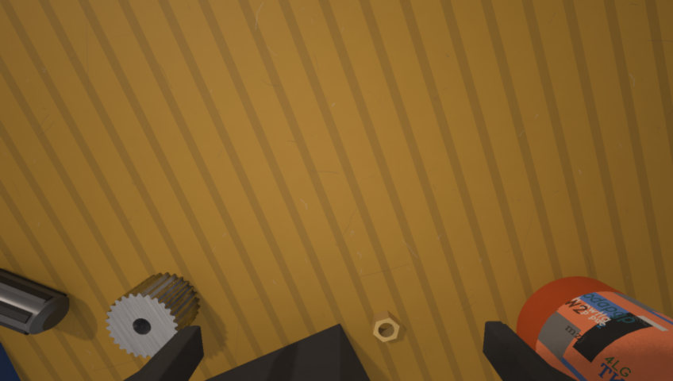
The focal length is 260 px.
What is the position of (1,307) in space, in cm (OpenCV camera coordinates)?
(-16.0, 5.6, 12.6)

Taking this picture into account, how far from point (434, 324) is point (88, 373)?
0.203m

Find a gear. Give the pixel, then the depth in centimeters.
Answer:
(156, 306), 12.4 centimeters

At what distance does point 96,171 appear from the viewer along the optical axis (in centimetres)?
13.4

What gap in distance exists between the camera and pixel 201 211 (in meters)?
0.137

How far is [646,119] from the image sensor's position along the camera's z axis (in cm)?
12.7

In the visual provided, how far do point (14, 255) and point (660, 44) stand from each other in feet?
1.111

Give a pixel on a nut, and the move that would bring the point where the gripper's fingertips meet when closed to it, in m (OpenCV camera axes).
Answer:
(387, 331), offset (0.026, 0.020, 0.044)

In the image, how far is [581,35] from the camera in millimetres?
121

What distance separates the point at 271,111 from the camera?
128mm

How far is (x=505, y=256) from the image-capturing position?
0.140 m

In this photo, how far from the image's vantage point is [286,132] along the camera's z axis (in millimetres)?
129

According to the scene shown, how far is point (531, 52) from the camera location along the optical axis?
0.400 feet

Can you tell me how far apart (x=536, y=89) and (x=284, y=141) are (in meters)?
0.123

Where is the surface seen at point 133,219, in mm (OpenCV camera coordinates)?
(-106, 15, 138)

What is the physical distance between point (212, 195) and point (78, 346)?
0.401 ft
